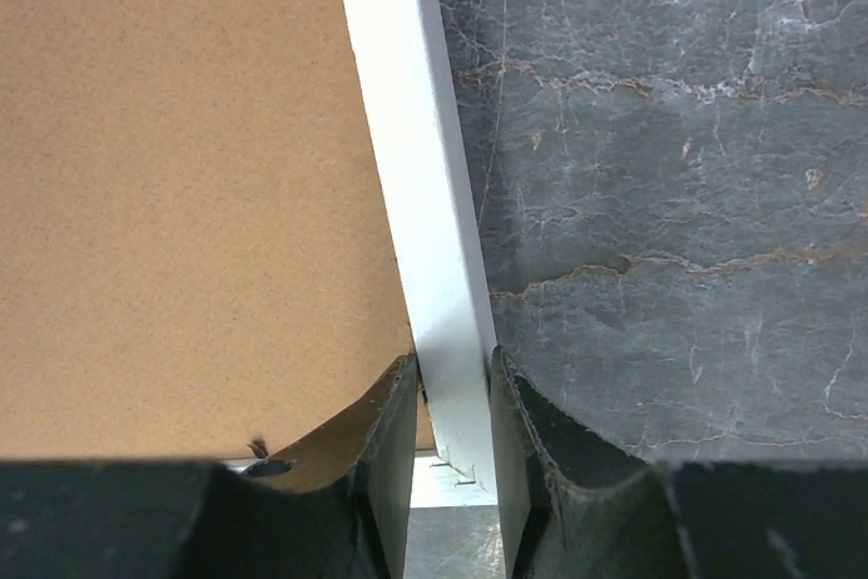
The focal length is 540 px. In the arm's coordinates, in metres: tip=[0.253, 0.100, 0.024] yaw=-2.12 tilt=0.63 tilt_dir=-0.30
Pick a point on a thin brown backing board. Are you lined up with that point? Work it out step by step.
Thin brown backing board: pixel (167, 307)
Where the gripper would land if lowered vertically: (457, 352)
Error right in the image ≈ -0.102 m
Error up in the image ≈ 0.004 m
Image right, in the arm's axes = (cos(yaw), sin(yaw)) = (cos(-2.12), sin(-2.12)) = (-0.522, -0.853)
Image up, in the arm's axes = (-sin(yaw), cos(yaw)) = (0.853, -0.522)
Move = error right * image right + error up * image up = -0.102 * (-0.522, -0.853) + 0.004 * (0.853, -0.522) = (0.057, 0.085) m
New position = tip + move = (0.253, 0.100) + (0.057, 0.085) = (0.310, 0.185) m
Distance to move = sqrt(0.057^2 + 0.085^2) = 0.102 m
Lined up (within 0.02 m)? 0.102 >= 0.02, so no
